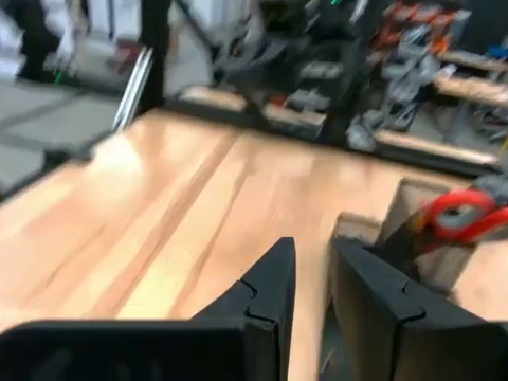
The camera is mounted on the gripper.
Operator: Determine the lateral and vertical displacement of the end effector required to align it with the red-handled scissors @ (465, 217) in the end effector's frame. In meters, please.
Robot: 0.125 meters right / 0.048 meters down
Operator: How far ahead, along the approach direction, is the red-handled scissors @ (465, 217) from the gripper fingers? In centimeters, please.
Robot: 12.9 centimeters
